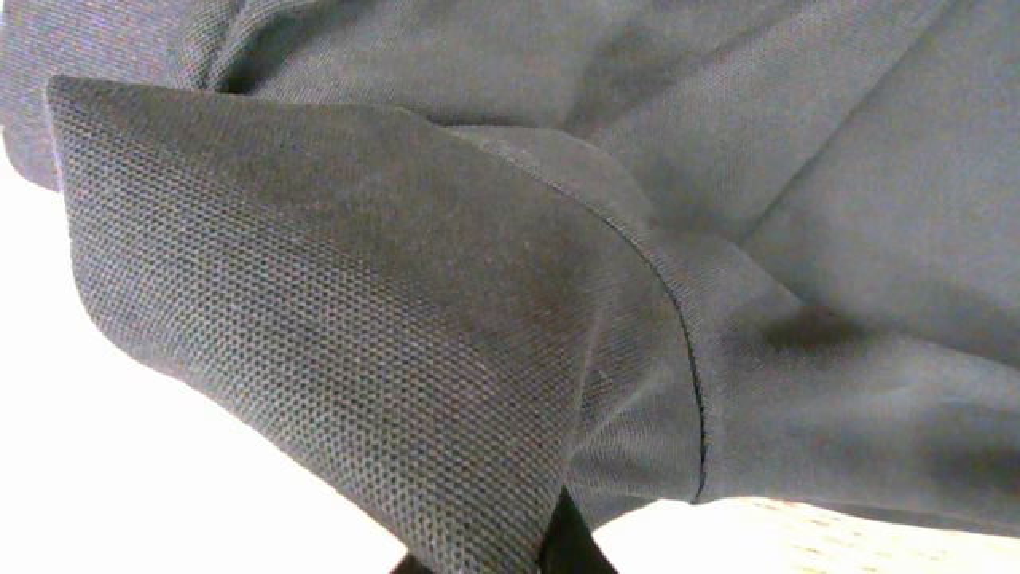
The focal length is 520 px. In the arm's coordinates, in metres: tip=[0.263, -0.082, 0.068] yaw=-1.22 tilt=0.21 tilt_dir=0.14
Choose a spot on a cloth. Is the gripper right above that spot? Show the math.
Cloth: pixel (579, 244)
Spot straight below the gripper: (497, 330)
Offset right in the picture ≈ 0.017 m
Offset up in the picture ≈ 0.037 m
Picture right, in the arm's axes = (cos(yaw), sin(yaw)) = (cos(-1.22), sin(-1.22)) = (0.344, -0.939)
Picture up, in the arm's axes = (-sin(yaw), cos(yaw)) = (0.939, 0.344)
Move = offset right × picture right + offset up × picture up = 0.017 × (0.344, -0.939) + 0.037 × (0.939, 0.344) = (0.041, -0.003) m
Target = tip + move = (0.263, -0.082) + (0.041, -0.003) = (0.304, -0.085) m
Length of the move = √(0.041² + (-0.003)²) = 0.041 m
Lined up (within 0.02 m)? 0.041 ≥ 0.02, so no
